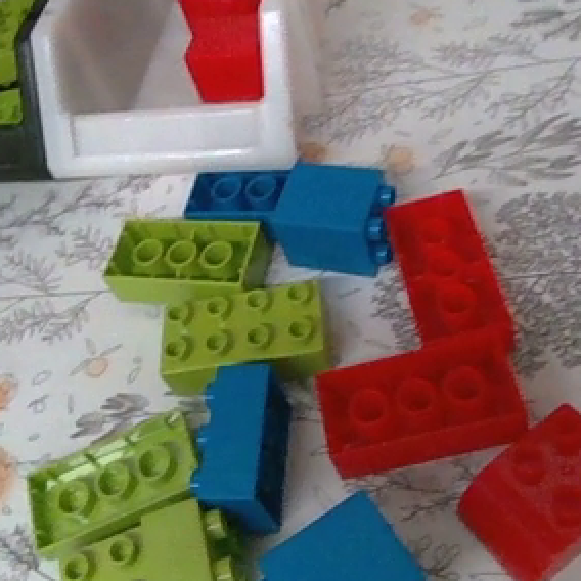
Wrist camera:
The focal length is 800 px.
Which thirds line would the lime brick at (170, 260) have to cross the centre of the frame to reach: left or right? right
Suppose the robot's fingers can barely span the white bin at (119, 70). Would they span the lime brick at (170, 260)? yes
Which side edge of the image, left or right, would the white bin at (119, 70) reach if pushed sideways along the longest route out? right
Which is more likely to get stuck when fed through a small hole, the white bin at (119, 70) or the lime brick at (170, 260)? the white bin
